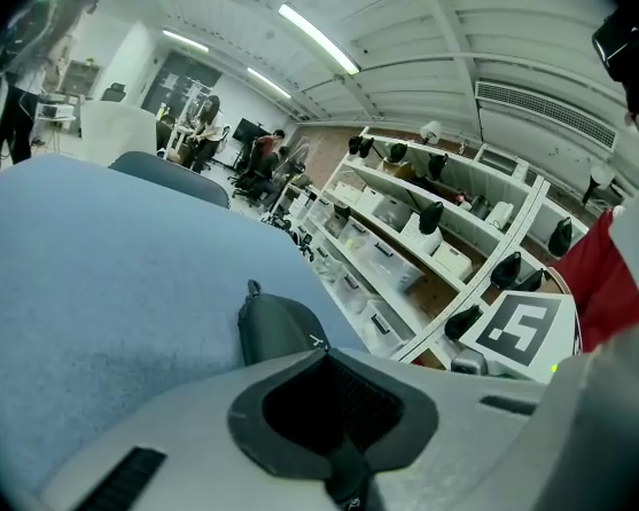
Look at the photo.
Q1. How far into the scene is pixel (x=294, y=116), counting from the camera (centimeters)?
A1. That's 468.4 centimeters.

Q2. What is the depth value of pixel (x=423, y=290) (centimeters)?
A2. 151.7 centimeters.

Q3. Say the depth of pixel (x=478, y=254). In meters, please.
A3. Somewhere near 1.355 meters.

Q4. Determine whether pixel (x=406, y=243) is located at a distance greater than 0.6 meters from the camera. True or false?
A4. True

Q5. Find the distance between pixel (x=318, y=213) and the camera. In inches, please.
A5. It's 89.3 inches away.

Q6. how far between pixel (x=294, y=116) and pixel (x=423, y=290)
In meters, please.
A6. I'd say 6.008 meters.

